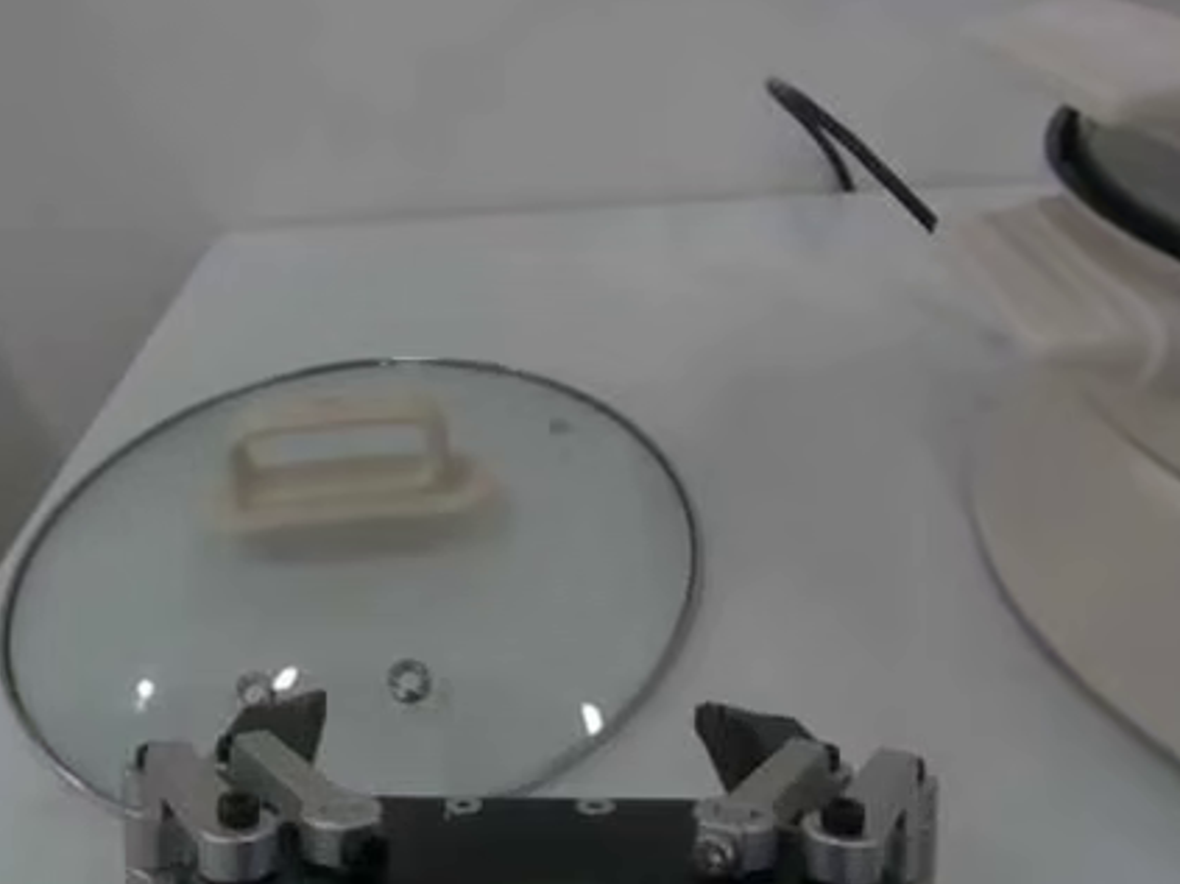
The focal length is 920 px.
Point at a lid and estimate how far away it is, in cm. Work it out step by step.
Position in the image: (394, 534)
Endpoints: (13, 586), (696, 571)
Apparent span = √((696 - 13)² + (586 - 571)²) = 683 px
True span ≈ 27.3 cm
Depth = focal length × true span / apparent span = 920 × 27.3 / 683 = 36.8 cm
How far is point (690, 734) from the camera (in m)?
0.301
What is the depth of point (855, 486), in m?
0.391
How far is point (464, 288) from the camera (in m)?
0.560
